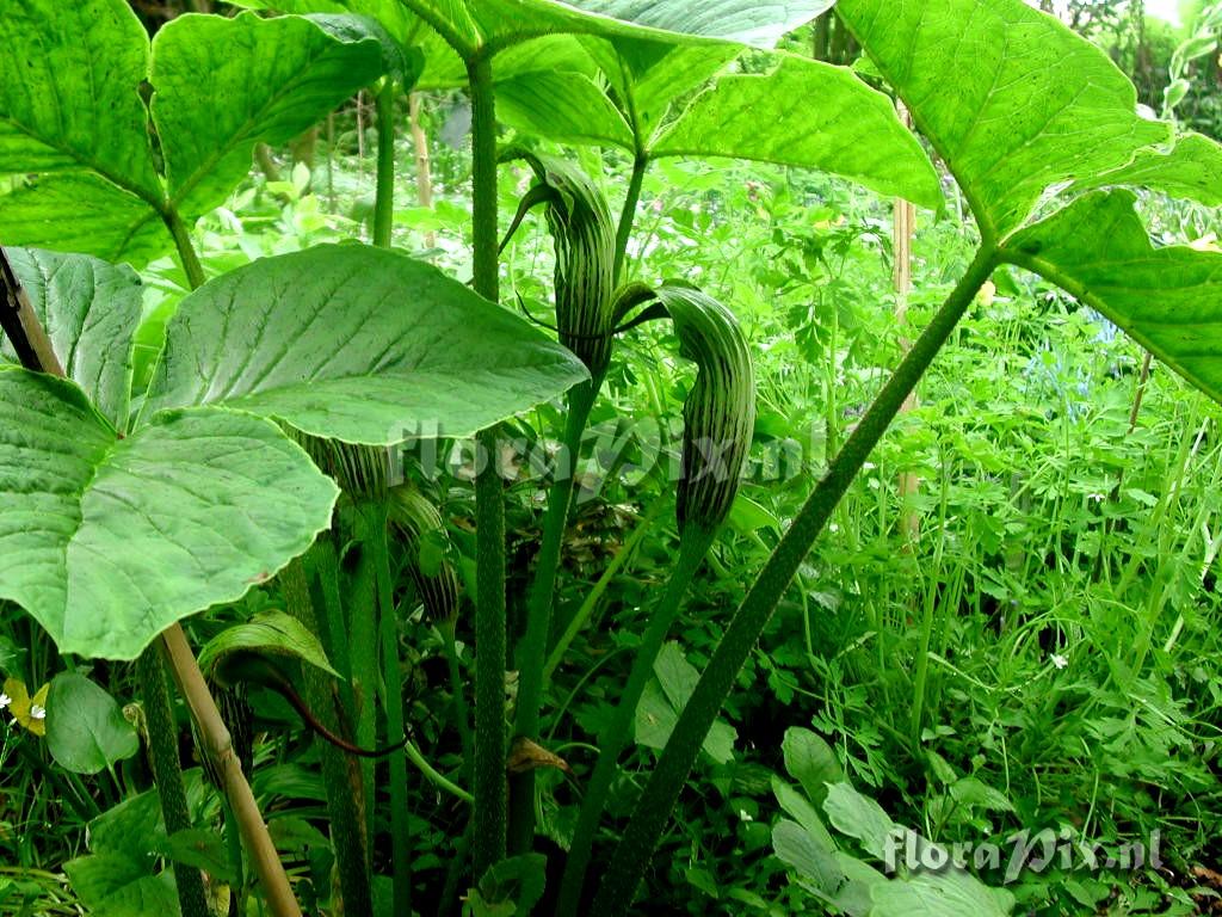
Longest side of the plant stalk at (486, 508) — how long? Tell me briefly.
Answer: I'd say 0.50 metres.
Say the depth of the plant stalk at (486, 508). Tell me briefly.
Answer: 0.99 metres, roughly.
